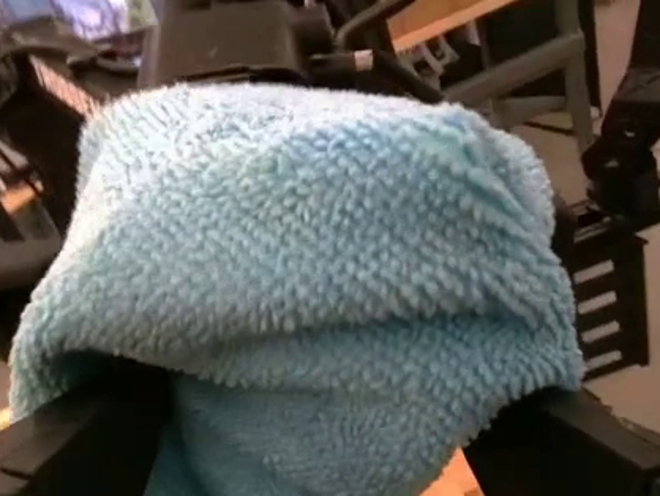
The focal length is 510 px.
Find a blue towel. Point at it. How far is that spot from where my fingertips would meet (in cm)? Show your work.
Where the fingertips would meet: pixel (313, 379), depth ≈ 11.0 cm
Blue towel: pixel (305, 259), depth ≈ 6.7 cm
Forward = object depth - fingertip depth = 6.7 - 11.0 = -4.3 cm
Right of the fingertips ≈ -0.5 cm
Down from the fingertips ≈ -2.3 cm
Distance = √(forward² + right² + down²) = √((-4.3)² + (-0.5)² + (-2.3)²) = 4.9 cm
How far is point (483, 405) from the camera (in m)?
0.074
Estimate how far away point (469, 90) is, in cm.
263.0
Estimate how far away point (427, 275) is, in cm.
6.8
